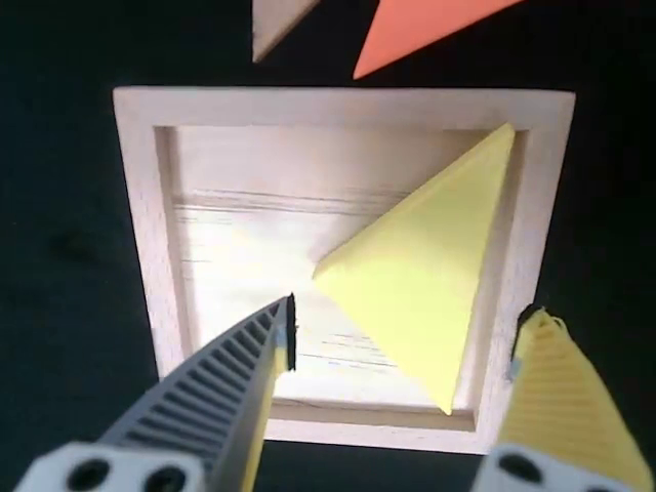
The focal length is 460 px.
Q1. From what you can see on screen, is the square wooden tray seen at (251, 181) up or down from the yellow triangle seen at (404, 279)?
A1. up

Q2. Can you tell me if the square wooden tray seen at (251, 181) is narrow enough for a gripper that opens to 53 mm? Return a boolean.
A2. False

Q3. For the square wooden tray seen at (251, 181) to end up at the yellow triangle seen at (404, 279), does it shift right or left?
A3. right

